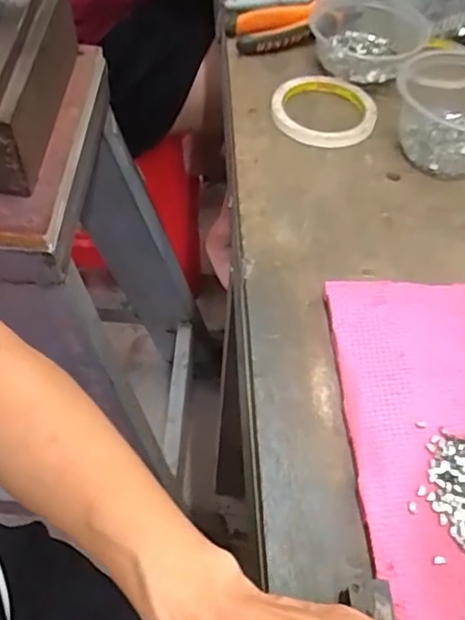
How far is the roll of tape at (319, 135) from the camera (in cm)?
56.4
